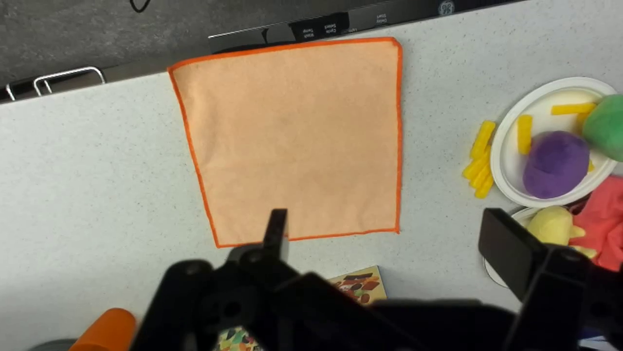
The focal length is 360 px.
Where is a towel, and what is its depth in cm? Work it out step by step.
Pixel: (297, 141)
Opposite edges: (190, 151), (401, 133)
Apparent size = sqrt((401 - 190)^2 + (151 - 133)^2) = 212 px
Physical size: about 28.2 cm
Depth = focal length * physical size / apparent size = 360 * 28.2 / 212 = 47.9 cm
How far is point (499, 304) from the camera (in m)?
0.605
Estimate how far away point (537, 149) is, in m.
0.449
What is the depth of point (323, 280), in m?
0.097
